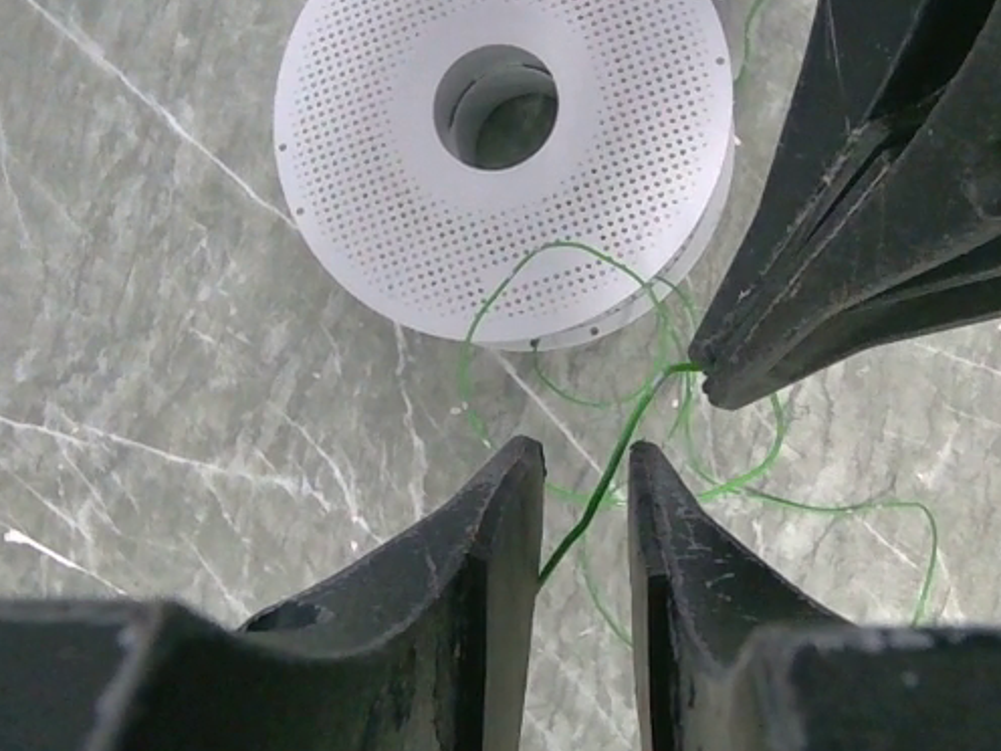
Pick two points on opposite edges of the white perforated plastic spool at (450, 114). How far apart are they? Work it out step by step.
True span ~ 19.8 cm
Opposite edges: (278, 161), (725, 41)
Apparent span = sqrt((725 - 278)**2 + (161 - 41)**2) = 463 px
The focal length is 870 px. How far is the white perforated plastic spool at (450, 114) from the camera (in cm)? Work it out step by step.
Distance from the camera = focal length * true span / apparent span = 870 * 19.8 / 463 = 37.2 cm
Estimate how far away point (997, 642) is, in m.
0.03
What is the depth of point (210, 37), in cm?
46.1
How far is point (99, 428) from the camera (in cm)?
45.6
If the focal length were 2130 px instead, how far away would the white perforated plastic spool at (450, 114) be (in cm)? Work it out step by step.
Distance from the camera = focal length * true span / apparent span = 2130 * 19.8 / 463 = 91.1 cm
